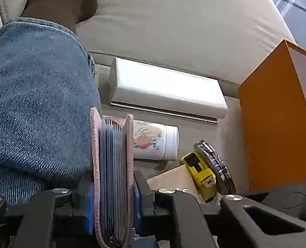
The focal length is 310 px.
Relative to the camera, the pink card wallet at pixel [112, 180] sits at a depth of 0.133 m.
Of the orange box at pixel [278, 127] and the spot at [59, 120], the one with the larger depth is the orange box at pixel [278, 127].
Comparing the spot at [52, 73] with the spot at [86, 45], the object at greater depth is the spot at [86, 45].
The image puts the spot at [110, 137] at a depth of 0.138 m.
